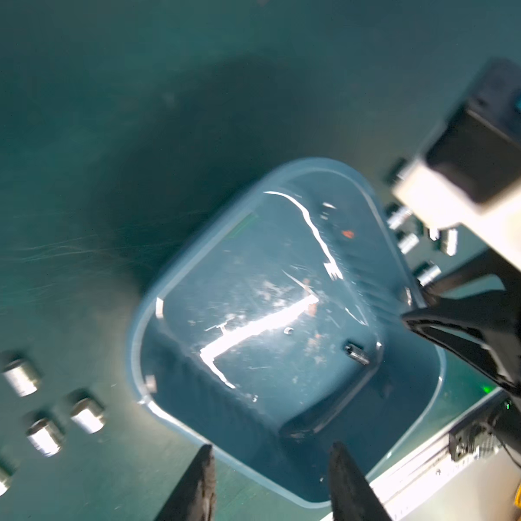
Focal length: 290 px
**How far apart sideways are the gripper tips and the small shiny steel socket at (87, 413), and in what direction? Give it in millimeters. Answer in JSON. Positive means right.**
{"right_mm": -130}

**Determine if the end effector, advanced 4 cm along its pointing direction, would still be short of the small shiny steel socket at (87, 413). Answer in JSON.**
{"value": true}

